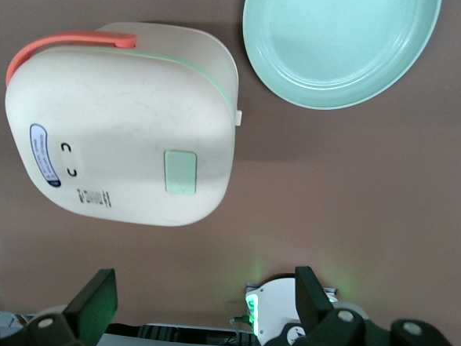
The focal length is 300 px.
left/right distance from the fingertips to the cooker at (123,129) 70 millimetres to the left
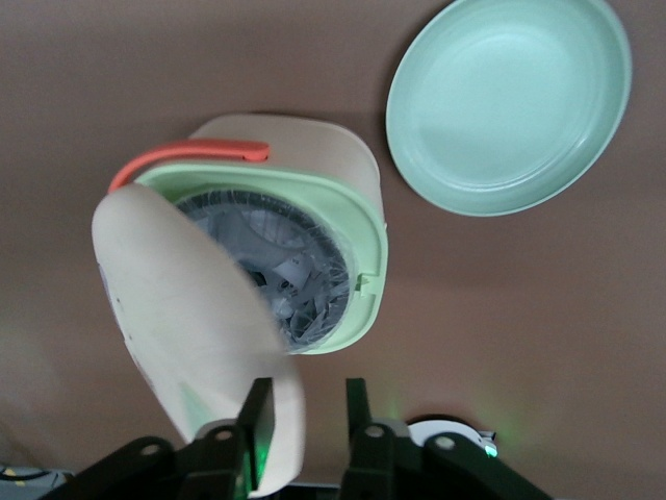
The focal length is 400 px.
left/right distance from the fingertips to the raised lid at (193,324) 54 millimetres to the left
